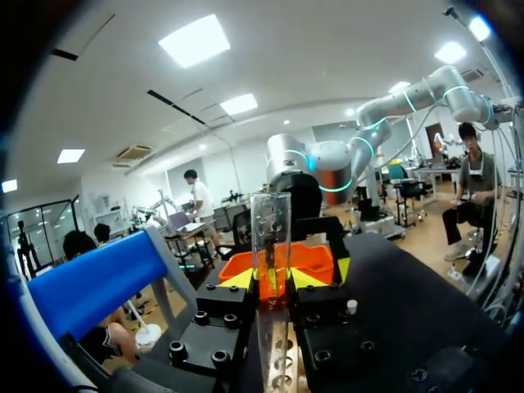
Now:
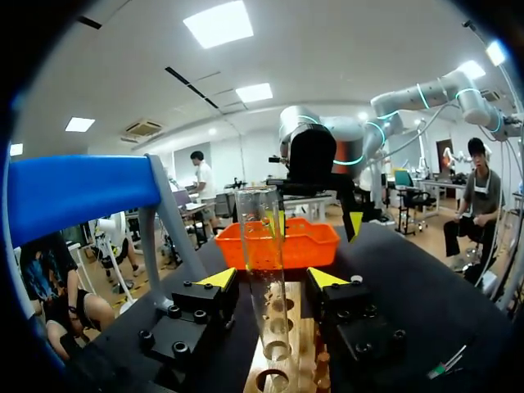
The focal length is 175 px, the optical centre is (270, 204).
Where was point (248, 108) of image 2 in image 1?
[235, 120]
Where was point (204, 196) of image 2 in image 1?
[202, 214]
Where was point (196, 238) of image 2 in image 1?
[200, 257]
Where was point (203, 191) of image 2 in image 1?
[201, 209]
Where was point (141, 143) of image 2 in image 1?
[133, 167]
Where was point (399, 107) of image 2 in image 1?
[386, 114]
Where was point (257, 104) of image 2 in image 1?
[243, 115]
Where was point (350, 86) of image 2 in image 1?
[334, 85]
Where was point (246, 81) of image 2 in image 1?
[230, 95]
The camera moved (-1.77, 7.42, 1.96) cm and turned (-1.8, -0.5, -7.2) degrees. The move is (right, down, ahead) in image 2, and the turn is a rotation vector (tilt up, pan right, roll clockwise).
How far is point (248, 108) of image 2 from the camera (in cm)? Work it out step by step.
Match in image 1: (235, 120)
Lens distortion: too large to triangulate
Depth by eye ≈ 342.9 cm
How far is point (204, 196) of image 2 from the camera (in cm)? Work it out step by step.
Match in image 1: (202, 214)
Lens distortion: small
Corrected for the turn = (202, 214) rotated by (1.8, 0.5, 7.2) degrees = (203, 200)
Parallax in y = 200 − 196 = 4 px, too small to triangulate
Depth by eye ≈ 283.1 cm
